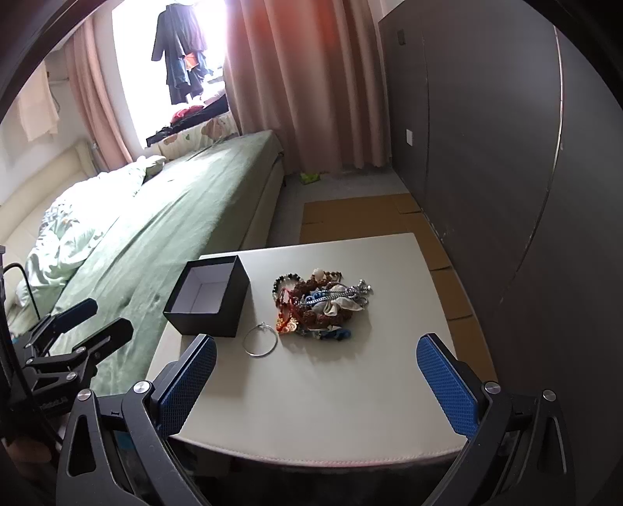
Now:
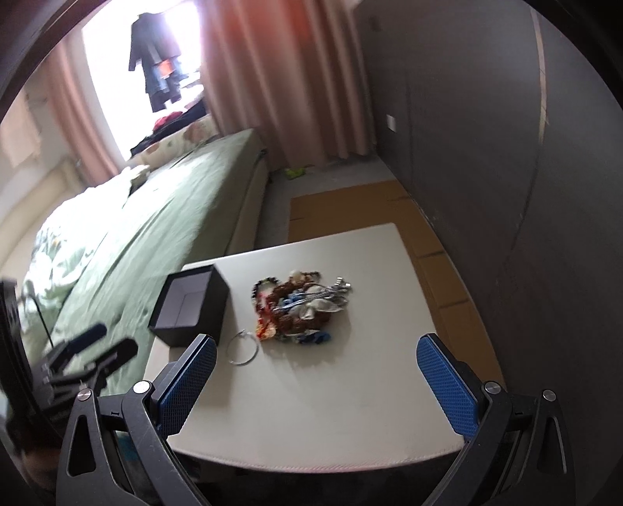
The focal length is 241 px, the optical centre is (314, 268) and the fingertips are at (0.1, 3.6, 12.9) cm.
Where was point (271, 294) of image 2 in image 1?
[294, 290]
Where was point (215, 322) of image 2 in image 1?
[233, 313]
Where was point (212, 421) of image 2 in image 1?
[226, 411]
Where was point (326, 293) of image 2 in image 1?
[349, 293]
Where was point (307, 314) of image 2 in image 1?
[331, 311]
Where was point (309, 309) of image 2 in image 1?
[333, 306]
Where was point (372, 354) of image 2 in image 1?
[390, 353]
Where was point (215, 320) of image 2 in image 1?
[234, 312]
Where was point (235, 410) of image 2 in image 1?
[250, 401]
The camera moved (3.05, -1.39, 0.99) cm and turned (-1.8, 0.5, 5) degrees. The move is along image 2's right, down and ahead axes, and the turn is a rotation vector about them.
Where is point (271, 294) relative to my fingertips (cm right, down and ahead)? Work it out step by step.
Same point in image 1: (294, 290)
Lens distortion: small
With the camera's turn undone = (294, 290) rotated by (1.8, -0.5, -5) degrees = (294, 284)
Parallax in x = 294 - 271 = 23 px
Pixels from centre = 294 - 314 = -20 px
Depth = (focal length · move right - pixels from centre · move ahead) / parallax = (241 · 3.05 - (-20) · 0.99) / 23 = (735.05 - (-19.8)) / 23 = 754.85 / 23 = 32.8 cm
Right of the camera ≈ -5.9 cm
Down from the camera ≈ 3.7 cm
Offset = (right, down, depth) - fingertips = (-5.9, 3.7, 32.8) - (0.1, 3.6, 12.9) = (-6.0, 0.1, 19.9) cm
Would closing now pinch that exact spot? no
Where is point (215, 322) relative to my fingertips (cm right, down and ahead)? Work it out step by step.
Same point in image 1: (233, 313)
Lens distortion: too large to triangulate
Estimated depth ≈ 32.1 cm
Right of the camera ≈ -14.4 cm
Down from the camera ≈ 7.9 cm
Offset = (right, down, depth) - fingertips = (-14.4, 7.9, 32.1) - (0.1, 3.6, 12.9) = (-14.5, 4.3, 19.2) cm
Would closing now pinch that exact spot? no
